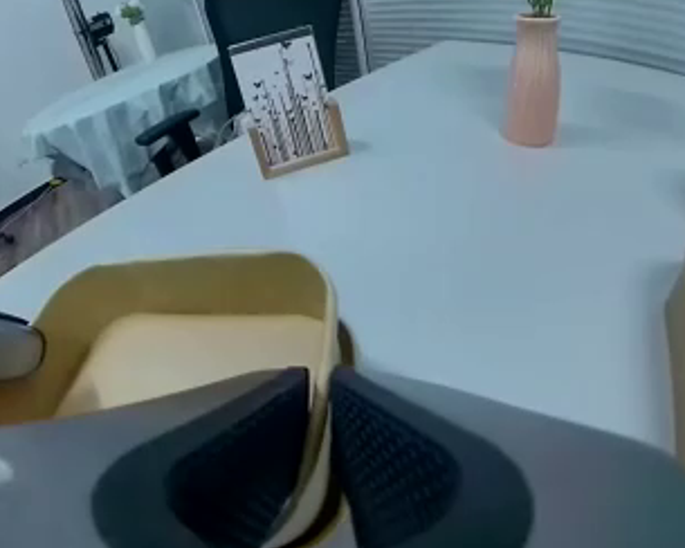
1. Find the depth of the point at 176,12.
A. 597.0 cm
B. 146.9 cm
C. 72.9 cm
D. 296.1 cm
B.
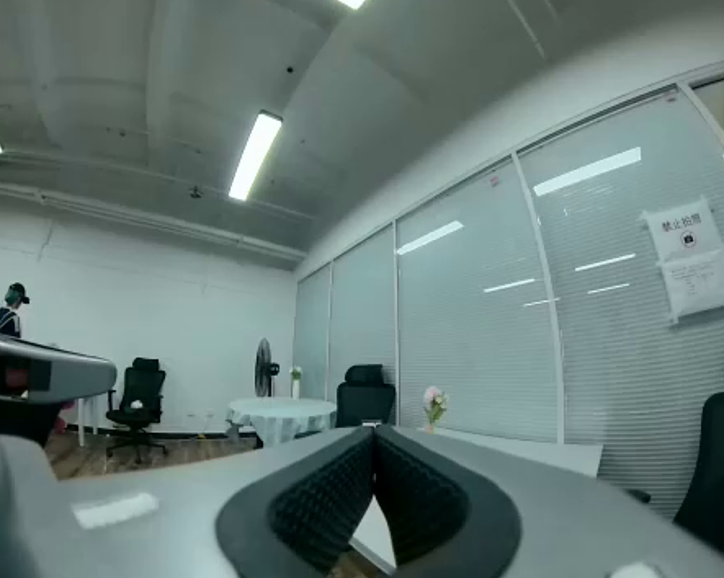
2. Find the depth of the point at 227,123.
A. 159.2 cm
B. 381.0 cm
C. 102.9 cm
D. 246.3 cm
D.
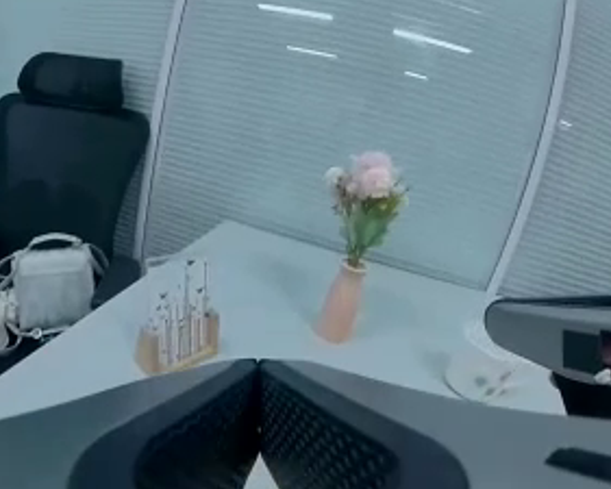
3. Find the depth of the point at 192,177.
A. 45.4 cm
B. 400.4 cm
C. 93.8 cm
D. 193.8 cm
C.
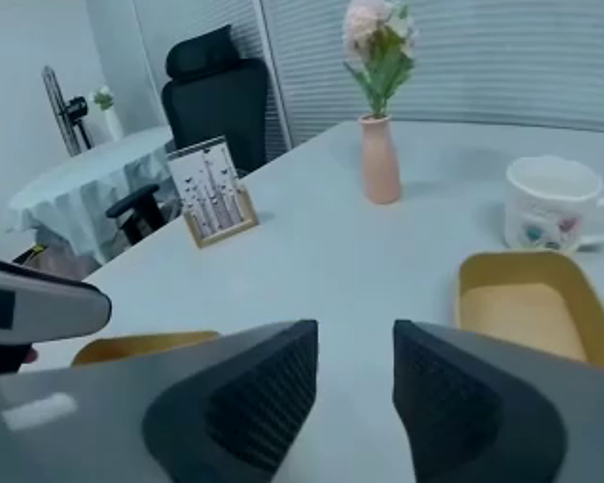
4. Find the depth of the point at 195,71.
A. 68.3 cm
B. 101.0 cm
B.
